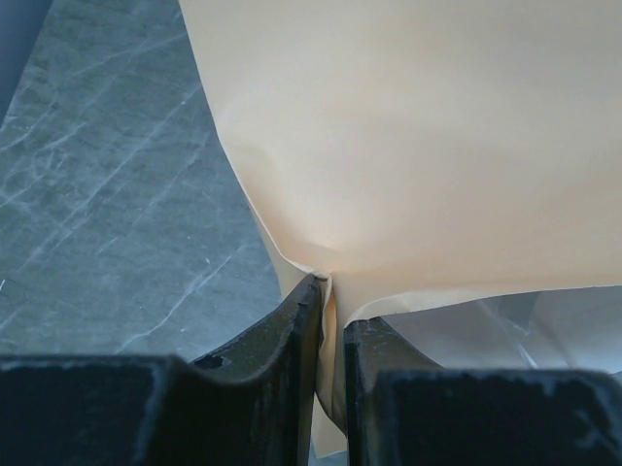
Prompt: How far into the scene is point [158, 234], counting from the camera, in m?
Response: ~0.321 m

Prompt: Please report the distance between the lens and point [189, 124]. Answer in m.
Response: ~0.321 m

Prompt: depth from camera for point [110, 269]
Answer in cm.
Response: ~32.5 cm

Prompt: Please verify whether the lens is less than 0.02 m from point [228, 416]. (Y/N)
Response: N

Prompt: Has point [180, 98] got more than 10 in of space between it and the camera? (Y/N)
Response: Y

